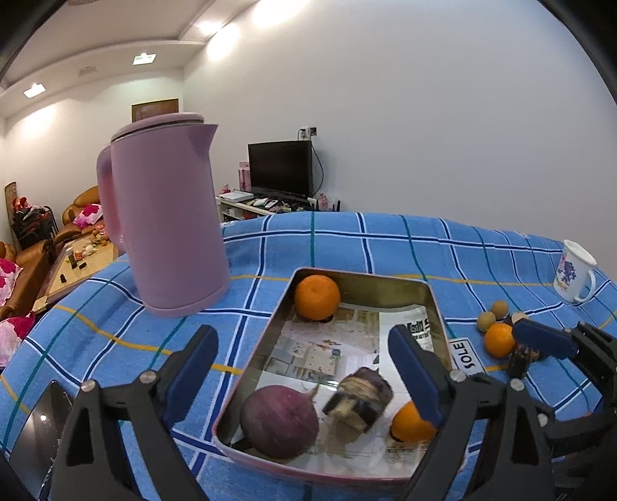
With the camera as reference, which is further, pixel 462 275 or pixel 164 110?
pixel 164 110

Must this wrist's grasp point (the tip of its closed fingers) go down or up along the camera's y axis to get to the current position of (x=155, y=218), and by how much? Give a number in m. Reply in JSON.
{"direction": "up", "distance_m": 0.081}

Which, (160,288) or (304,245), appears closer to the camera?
(160,288)

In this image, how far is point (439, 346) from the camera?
0.171m

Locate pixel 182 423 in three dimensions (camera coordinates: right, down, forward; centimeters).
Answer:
(-9.3, 12.6, 13.6)

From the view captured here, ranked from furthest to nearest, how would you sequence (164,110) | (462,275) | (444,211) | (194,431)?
(164,110), (444,211), (462,275), (194,431)

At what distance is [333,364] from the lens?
19.6 cm

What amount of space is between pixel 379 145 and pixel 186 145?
144.2 cm

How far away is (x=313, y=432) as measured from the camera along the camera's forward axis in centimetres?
11.3

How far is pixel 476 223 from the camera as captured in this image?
1069 mm

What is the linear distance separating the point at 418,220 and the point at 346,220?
129 millimetres

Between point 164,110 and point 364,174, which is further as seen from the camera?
point 164,110

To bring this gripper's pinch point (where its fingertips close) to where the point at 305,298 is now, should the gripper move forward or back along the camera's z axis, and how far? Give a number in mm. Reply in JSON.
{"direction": "forward", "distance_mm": 103}

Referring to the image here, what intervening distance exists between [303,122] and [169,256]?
1832 mm

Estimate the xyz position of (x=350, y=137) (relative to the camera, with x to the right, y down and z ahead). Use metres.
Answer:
(0.334, -0.875, 1.449)

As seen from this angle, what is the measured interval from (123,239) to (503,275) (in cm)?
57.6

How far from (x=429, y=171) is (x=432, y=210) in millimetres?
238

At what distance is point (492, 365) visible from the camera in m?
0.167

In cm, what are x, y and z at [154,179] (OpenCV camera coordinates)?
(-14.7, -8.3, 18.9)

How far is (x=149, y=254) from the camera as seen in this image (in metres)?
0.220

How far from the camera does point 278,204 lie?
1865mm

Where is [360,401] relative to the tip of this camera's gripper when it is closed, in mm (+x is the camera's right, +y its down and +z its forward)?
(37, 53, -2)

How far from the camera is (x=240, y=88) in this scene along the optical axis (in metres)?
1.988

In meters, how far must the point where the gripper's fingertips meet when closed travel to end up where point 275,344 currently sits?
0.099

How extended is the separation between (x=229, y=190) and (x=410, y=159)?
1.798 metres

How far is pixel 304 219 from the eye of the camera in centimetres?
37.8

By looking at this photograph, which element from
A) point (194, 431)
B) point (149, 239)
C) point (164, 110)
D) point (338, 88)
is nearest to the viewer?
point (194, 431)
